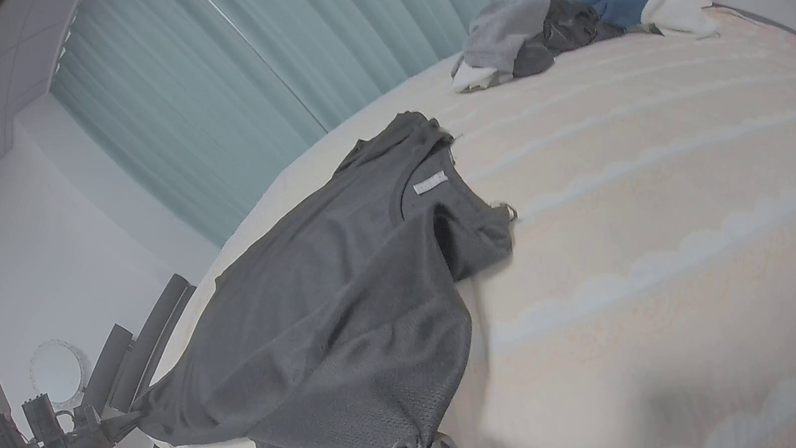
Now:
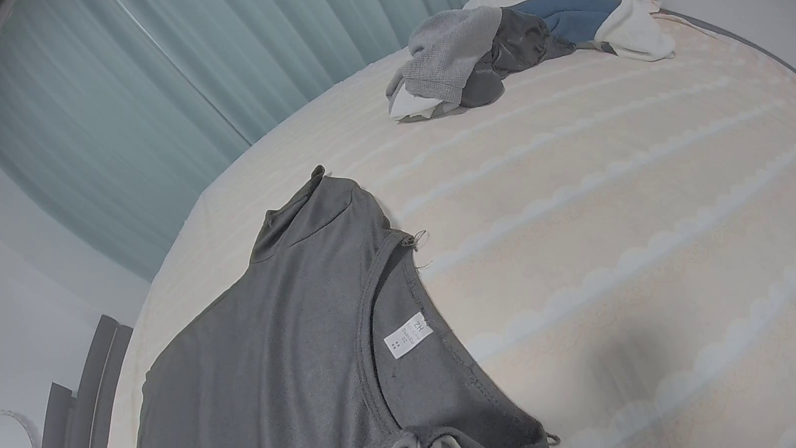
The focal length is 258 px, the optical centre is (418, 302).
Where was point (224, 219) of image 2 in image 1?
[299, 183]
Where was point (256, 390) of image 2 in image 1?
[300, 284]
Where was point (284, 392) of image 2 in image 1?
[323, 279]
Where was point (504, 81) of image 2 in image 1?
[556, 57]
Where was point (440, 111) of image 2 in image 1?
[496, 81]
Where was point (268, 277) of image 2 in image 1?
[331, 206]
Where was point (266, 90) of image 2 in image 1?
[344, 82]
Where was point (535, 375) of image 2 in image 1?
[550, 236]
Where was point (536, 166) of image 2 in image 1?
[571, 106]
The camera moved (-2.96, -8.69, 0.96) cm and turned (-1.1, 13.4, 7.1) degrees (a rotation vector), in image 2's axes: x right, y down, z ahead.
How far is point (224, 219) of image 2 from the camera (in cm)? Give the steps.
Same point in image 1: (299, 183)
Lens distortion: too large to triangulate
Estimated depth ~ 52.7 cm
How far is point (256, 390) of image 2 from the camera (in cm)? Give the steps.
Same point in image 1: (300, 284)
Lens distortion: too large to triangulate
Estimated depth ~ 21.0 cm
